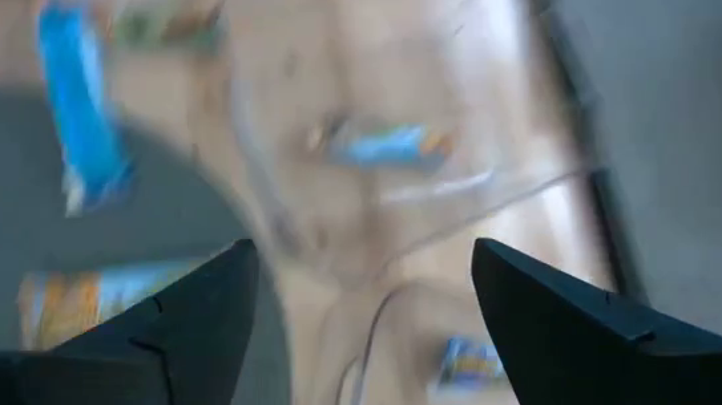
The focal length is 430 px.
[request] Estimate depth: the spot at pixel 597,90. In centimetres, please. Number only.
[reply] 46.8
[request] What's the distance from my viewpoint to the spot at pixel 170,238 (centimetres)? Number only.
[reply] 28.4
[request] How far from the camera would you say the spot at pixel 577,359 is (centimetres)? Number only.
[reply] 7.3
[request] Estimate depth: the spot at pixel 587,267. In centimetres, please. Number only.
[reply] 41.9
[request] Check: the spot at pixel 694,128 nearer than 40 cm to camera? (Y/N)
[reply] N
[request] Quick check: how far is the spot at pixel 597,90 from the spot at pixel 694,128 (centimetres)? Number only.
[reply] 14.9
